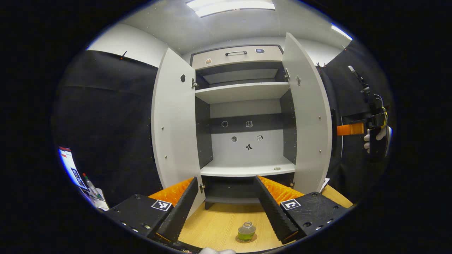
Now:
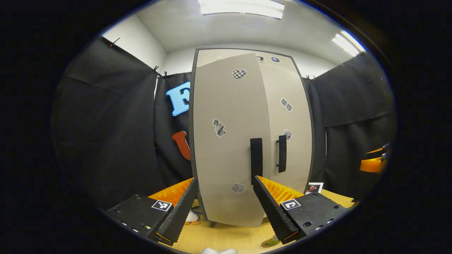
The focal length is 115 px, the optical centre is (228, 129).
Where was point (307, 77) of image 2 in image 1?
[317, 64]
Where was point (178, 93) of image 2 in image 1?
hidden
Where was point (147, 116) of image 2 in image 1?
hidden
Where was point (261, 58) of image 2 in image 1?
[244, 52]
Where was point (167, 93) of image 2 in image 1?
hidden
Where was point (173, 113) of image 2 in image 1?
hidden
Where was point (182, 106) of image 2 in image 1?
hidden
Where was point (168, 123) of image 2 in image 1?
hidden
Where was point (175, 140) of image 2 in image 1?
hidden
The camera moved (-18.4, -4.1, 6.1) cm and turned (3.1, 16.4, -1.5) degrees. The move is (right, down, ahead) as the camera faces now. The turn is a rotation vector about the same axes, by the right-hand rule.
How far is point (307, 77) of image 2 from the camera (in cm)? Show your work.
In image 1: (317, 64)
Lens distortion: too large to triangulate
Estimated depth ≈ 102.9 cm
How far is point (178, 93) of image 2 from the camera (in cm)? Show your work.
In image 1: hidden, so can't triangulate
Estimated depth ≈ 91.4 cm
